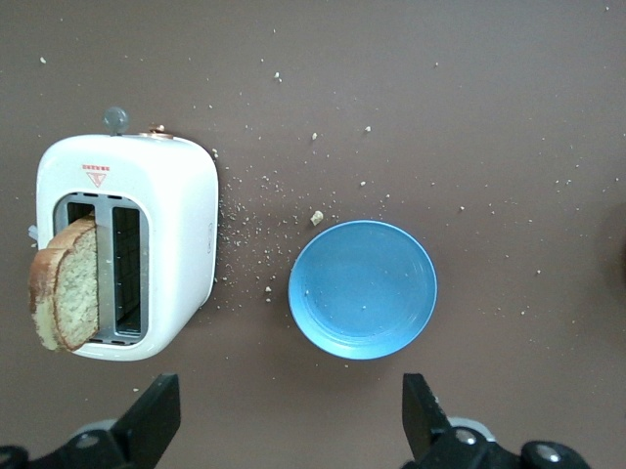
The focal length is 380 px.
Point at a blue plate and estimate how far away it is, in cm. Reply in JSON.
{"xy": [364, 278], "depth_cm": 51.9}
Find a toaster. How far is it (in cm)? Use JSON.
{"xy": [147, 185], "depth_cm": 33.5}
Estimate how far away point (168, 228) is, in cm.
35.0
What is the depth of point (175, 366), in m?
0.56
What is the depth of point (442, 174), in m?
0.49
